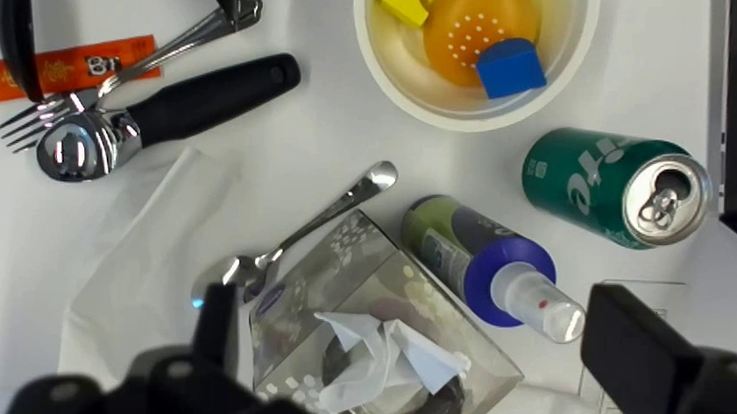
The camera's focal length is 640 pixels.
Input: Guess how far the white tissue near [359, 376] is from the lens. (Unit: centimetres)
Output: It's 33.2 cm away.
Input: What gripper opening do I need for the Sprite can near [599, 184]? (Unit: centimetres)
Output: 6.3 cm or so.
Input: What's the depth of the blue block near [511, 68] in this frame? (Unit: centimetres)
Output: About 40.4 cm from the camera.
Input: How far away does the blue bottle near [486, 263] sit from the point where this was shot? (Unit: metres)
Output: About 0.350 m from the camera.
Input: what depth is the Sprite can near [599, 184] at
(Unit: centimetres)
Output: About 37.8 cm.
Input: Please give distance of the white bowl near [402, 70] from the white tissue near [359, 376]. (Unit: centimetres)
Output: Around 21.8 cm, point to point.
